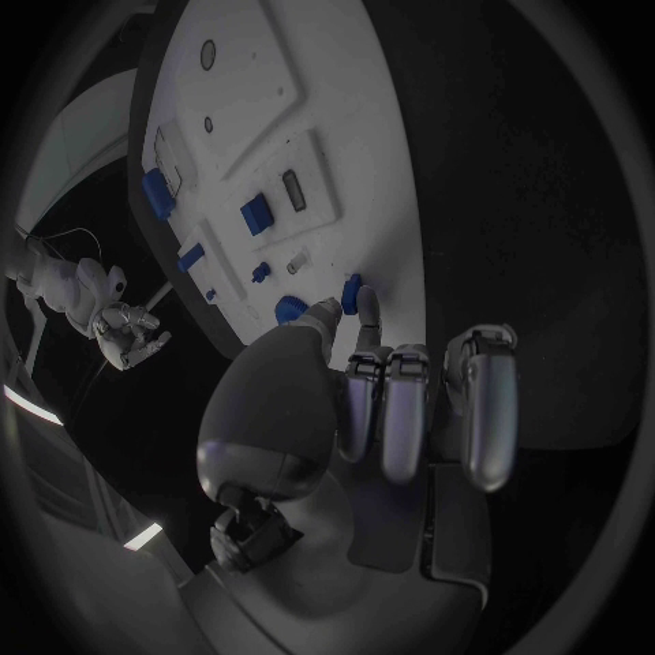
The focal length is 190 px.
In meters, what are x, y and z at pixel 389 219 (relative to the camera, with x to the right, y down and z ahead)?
(0.038, -0.056, 0.108)

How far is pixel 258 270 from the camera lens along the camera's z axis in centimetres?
19.3

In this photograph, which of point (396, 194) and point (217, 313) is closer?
point (396, 194)

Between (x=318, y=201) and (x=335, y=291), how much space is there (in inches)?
2.87

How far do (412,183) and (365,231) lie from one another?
1.69 inches

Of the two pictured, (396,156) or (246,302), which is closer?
(396,156)

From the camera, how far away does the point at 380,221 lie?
11.3 cm

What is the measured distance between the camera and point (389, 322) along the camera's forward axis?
163 mm

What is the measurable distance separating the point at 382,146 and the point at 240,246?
0.18 m

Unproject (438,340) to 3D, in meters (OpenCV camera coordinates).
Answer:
(0.098, 0.009, 0.152)

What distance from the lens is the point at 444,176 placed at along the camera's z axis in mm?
81

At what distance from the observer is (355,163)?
96 millimetres

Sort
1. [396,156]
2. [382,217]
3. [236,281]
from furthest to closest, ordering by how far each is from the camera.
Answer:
[236,281]
[382,217]
[396,156]

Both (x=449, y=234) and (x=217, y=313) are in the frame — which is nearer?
(x=449, y=234)

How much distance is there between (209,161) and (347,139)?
5.99 inches

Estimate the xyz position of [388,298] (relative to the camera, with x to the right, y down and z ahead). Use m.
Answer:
(0.047, -0.020, 0.148)

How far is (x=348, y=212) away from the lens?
0.390 ft

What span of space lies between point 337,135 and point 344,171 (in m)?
0.02

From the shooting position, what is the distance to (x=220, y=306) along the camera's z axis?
1.163 ft

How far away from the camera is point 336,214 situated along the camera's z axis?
0.12 meters

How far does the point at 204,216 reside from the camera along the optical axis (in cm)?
19.7

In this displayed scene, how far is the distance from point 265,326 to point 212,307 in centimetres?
22.9

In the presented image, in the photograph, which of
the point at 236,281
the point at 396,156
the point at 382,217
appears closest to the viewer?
the point at 396,156
